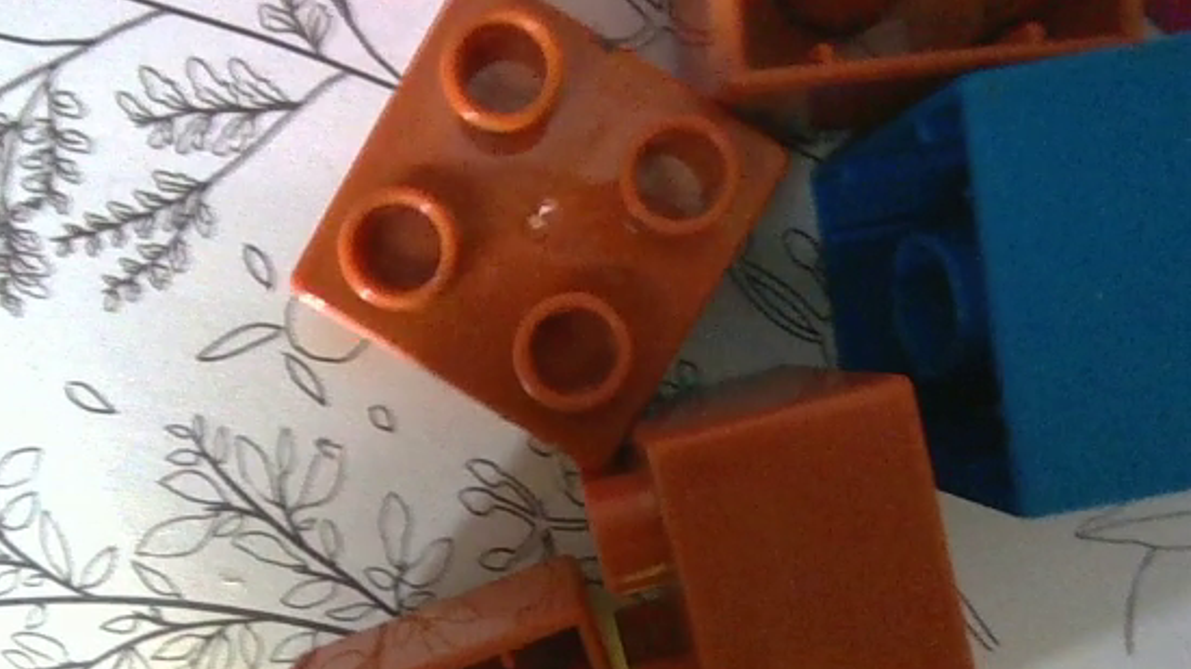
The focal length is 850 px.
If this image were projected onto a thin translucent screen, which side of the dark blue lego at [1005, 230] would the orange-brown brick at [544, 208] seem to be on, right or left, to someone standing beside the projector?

left

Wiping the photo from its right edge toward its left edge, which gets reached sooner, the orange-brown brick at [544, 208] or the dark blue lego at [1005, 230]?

the dark blue lego

